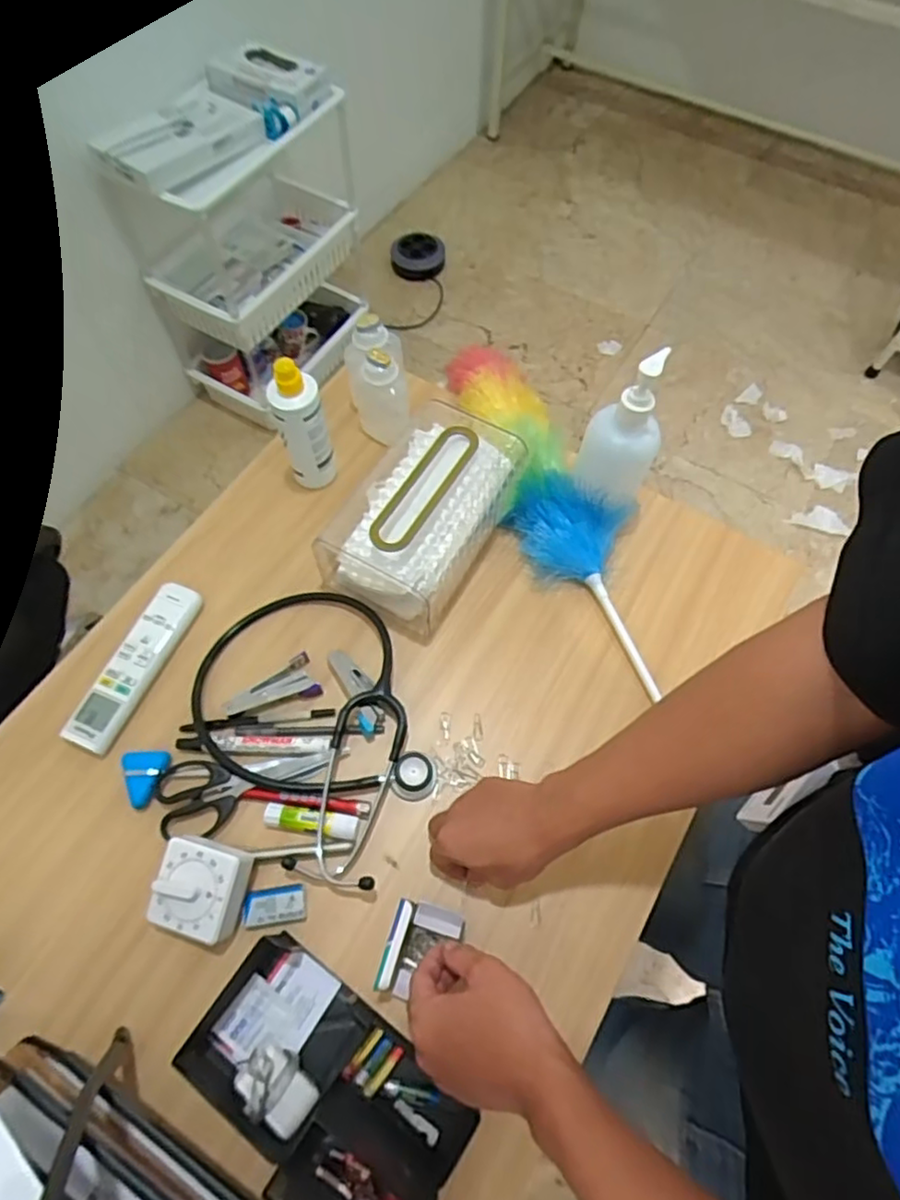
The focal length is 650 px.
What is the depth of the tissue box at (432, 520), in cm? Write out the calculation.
Edge pixels: (475, 417), (365, 603)
Physical size ~ 22.5 cm
Apparent size = sqrt((475 - 365)**2 + (603 - 417)**2) = 216 px
Distance = focal length * physical size / apparent size = 650 * 22.5 / 216 = 67.7 cm
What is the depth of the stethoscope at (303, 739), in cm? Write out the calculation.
Edge pixels: (329, 591), (329, 885)
Physical size ~ 27.7 cm
Apparent size = 885 - 591 = 294 px
Distance = focal length * physical size / apparent size = 650 * 27.7 / 294 = 61.2 cm
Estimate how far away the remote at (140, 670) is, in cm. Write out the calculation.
Edge pixels: (189, 587), (81, 749)
Physical size ~ 19.1 cm
Apparent size = sqrt((189 - 81)**2 + (749 - 587)**2) = 195 px
Distance = focal length * physical size / apparent size = 650 * 19.1 / 195 = 63.7 cm
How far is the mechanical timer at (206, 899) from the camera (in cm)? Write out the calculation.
Edge pixels: (216, 842), (184, 940)
Physical size ~ 8.6 cm
Apparent size = sqrt((216 - 184)**2 + (940 - 842)**2) = 103 px
Distance = focal length * physical size / apparent size = 650 * 8.6 / 103 = 54.3 cm
